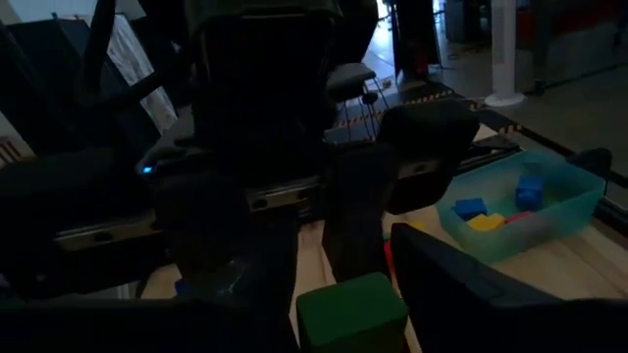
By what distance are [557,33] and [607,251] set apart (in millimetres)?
2970

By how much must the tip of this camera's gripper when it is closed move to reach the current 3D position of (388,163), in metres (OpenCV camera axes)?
(0.017, -0.024, 0.014)

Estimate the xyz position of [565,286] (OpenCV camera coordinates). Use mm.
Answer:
(287, 126, 365)

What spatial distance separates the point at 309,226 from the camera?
592mm

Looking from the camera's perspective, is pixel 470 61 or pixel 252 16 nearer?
pixel 252 16

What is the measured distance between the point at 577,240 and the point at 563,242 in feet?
0.051

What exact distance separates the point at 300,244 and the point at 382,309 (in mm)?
495

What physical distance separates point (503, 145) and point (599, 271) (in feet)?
0.936

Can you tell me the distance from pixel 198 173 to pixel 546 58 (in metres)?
3.273

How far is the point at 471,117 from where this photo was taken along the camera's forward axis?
0.138 m

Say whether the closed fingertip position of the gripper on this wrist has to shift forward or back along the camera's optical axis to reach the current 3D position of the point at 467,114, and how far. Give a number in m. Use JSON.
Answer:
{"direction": "forward", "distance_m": 0.030}

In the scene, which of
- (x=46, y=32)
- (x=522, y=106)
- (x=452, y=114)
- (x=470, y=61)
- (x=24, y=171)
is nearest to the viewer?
(x=24, y=171)

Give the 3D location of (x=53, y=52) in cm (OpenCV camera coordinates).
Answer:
(-236.0, -111.9, 280.6)

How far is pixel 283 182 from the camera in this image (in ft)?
0.444

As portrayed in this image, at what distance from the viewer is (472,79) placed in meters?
3.197

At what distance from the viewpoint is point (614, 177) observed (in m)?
1.593

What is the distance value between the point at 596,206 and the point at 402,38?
360.3 centimetres

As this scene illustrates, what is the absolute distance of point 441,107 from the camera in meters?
0.141

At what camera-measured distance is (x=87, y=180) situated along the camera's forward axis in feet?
0.327

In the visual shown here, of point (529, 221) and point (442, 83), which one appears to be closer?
point (529, 221)

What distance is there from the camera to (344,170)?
4.65 inches

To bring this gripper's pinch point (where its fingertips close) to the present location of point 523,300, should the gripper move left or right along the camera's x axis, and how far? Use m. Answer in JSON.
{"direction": "right", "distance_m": 0.027}

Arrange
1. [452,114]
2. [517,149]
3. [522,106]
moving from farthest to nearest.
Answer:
[522,106]
[517,149]
[452,114]

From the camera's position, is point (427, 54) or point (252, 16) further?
point (427, 54)

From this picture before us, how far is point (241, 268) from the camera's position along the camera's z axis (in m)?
0.070

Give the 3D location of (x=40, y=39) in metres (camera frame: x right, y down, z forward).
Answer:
(-2.400, -1.196, 2.725)

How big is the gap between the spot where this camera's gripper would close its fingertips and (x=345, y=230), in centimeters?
0.7
